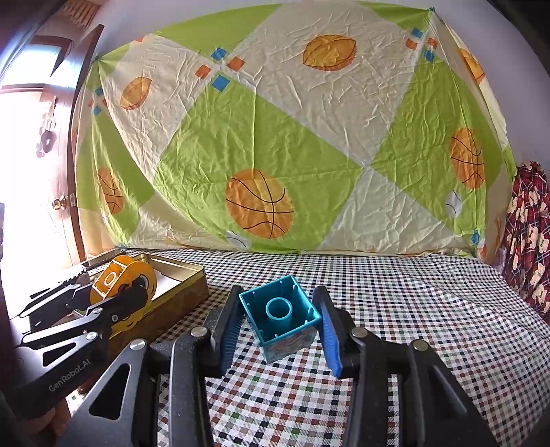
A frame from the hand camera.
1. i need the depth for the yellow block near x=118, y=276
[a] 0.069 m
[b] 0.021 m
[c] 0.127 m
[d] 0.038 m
c
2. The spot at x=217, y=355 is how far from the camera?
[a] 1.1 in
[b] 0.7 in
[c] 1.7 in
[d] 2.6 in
d
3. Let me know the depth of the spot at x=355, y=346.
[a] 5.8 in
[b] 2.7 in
b
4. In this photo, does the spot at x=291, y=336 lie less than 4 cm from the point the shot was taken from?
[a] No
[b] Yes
a
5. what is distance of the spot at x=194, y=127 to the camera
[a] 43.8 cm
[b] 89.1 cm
a
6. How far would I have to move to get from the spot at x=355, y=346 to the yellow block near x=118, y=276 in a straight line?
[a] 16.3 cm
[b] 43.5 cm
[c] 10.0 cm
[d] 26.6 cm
a
